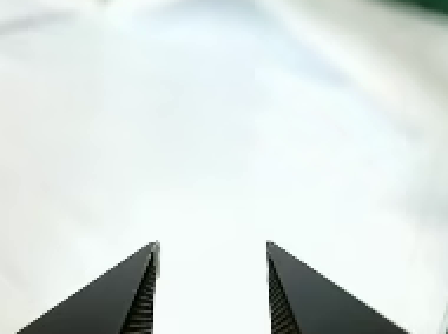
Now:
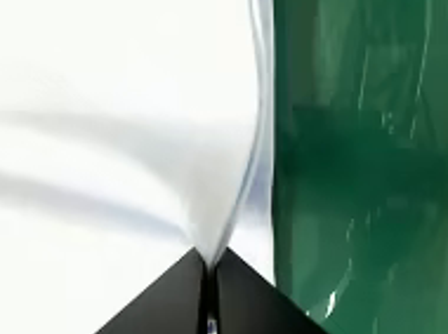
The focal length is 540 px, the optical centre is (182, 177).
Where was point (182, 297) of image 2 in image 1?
on the gripper
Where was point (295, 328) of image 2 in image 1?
on the gripper
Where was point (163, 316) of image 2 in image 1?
on the gripper
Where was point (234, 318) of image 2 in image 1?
on the gripper
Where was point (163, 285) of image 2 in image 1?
on the gripper
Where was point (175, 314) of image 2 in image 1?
on the gripper
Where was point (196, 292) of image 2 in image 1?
on the gripper
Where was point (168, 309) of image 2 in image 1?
on the gripper
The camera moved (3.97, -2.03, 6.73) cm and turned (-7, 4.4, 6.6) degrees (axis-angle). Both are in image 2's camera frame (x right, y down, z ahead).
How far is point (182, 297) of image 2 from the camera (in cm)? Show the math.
Match in image 1: it moves with the camera, so can't triangulate
Estimated depth ≈ 12.6 cm
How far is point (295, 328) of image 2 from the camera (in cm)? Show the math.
Match in image 1: it moves with the camera, so can't triangulate
Estimated depth ≈ 11.3 cm
